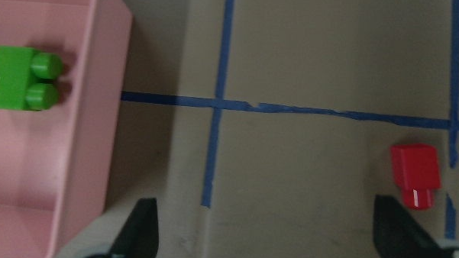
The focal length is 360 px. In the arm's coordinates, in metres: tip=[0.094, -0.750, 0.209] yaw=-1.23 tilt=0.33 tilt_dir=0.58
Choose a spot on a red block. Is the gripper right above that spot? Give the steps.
Red block: at (415, 161)
Going straight down, the gripper lands at: (267, 174)
Error right in the picture ~ 0.135 m
Error up in the picture ~ 0.012 m
Picture right, in the arm's axes = (cos(yaw), sin(yaw)) = (cos(-1.23), sin(-1.23)) = (0.334, -0.942)
Picture up, in the arm's axes = (-sin(yaw), cos(yaw)) = (0.942, 0.334)
Move = error right * picture right + error up * picture up = 0.135 * (0.334, -0.942) + 0.012 * (0.942, 0.334) = (0.056, -0.123) m
Goal = tip + move = (0.094, -0.750) + (0.056, -0.123) = (0.150, -0.873) m
Distance to move = sqrt(0.056**2 + (-0.123)**2) = 0.135 m
Lined up (within 0.02 m)? 0.135 >= 0.02, so no
